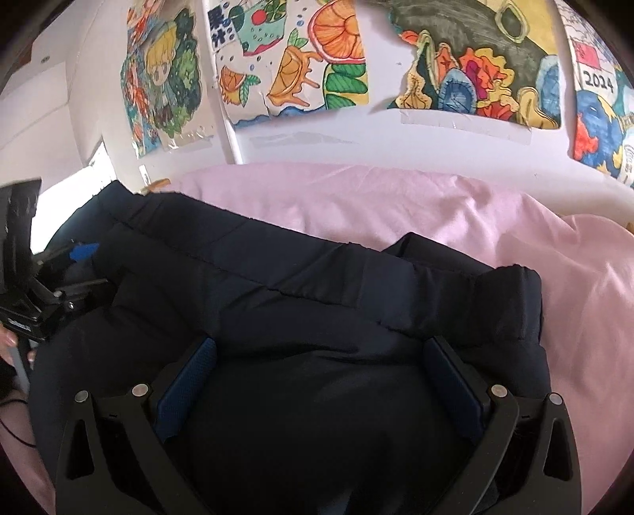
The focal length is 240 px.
How far back from the lens is pixel (420,203)?
(1) 0.100 m (2) 0.047 m (3) 0.213 m
-> (3)
Along the viewing direction, how far away is pixel (511,230)?
(1) 0.089 m (2) 0.169 m
-> (2)
Could you work out the distance between pixel (525,238) and pixel (209,97)?
(1) 0.943 m (2) 0.532 m
-> (2)
When you look at this photo, can you tell me which of the two, pixel (409,98) or pixel (525,238), is positioned farther away from the camera that took it?
(1) pixel (525,238) (2) pixel (409,98)
-> (2)
If you measured straight from pixel (420,203) to pixel (511,230) with a ruler, what would you get?
(1) 0.093 m (2) 0.047 m
-> (1)
